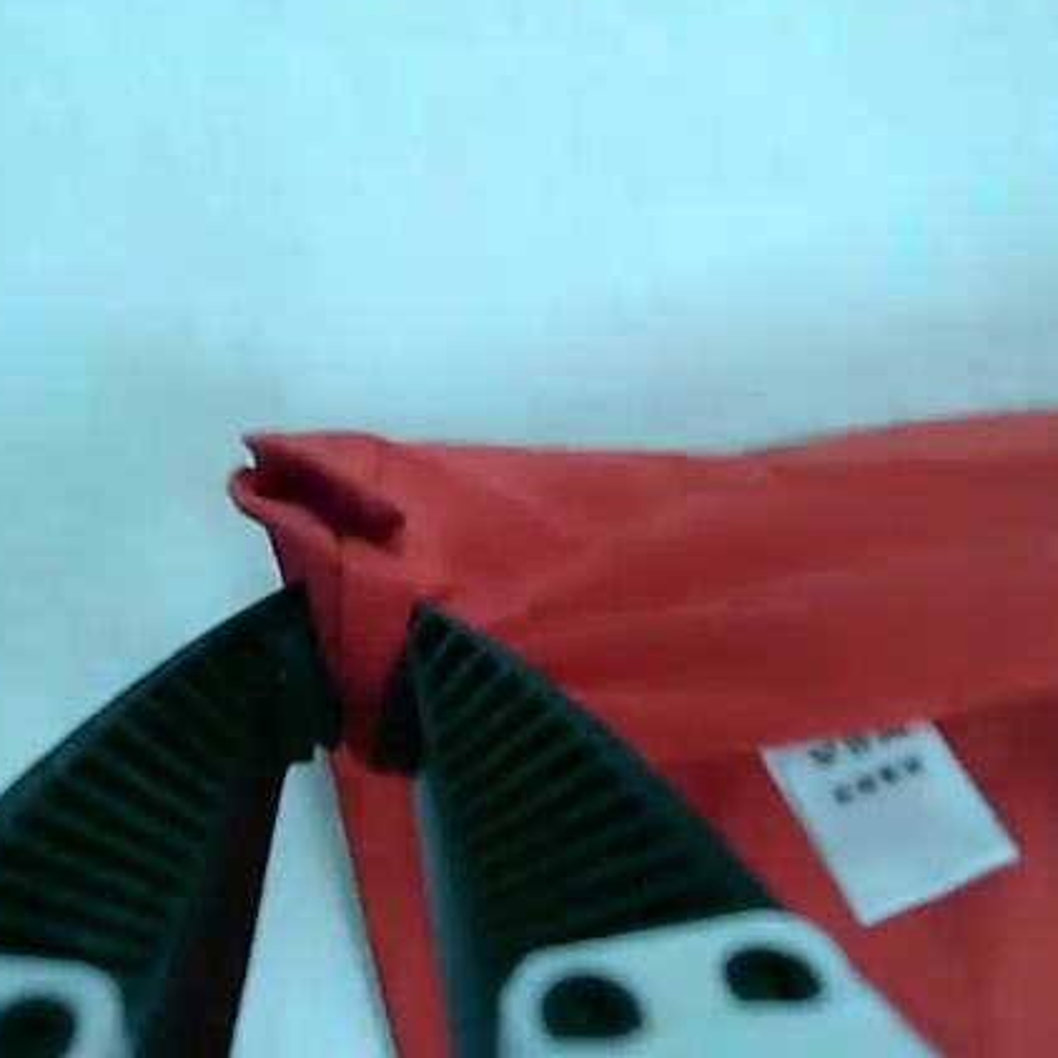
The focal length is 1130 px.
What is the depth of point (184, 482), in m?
0.224
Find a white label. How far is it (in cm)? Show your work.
Location: (883, 808)
Opposite edges: (850, 739), (943, 894)
Apparent size = sqrt((943 - 850)^2 + (894 - 739)^2) = 181 px
Real size: about 2.9 cm
Distance = focal length * real size / apparent size = 1130 * 2.9 / 181 = 18.1 cm
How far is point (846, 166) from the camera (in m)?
0.210
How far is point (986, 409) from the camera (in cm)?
20.0
